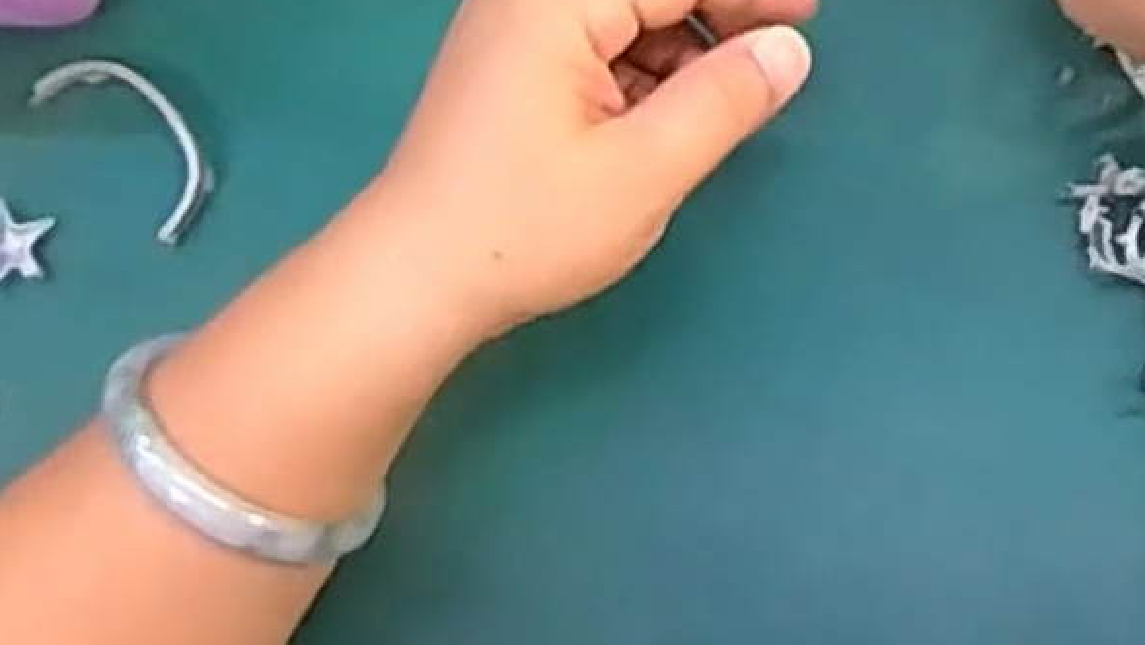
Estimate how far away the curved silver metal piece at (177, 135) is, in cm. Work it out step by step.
Opposite edges: (44, 73), (192, 227)
True size ≈ 6.2 cm
Size in the image = √((192 - 44)² + (227 - 73)²) = 214 px
Focal length ≈ 1390 px
Distance = focal length · true size / size in the image = 1390 · 6.2 / 214 = 40.3 cm
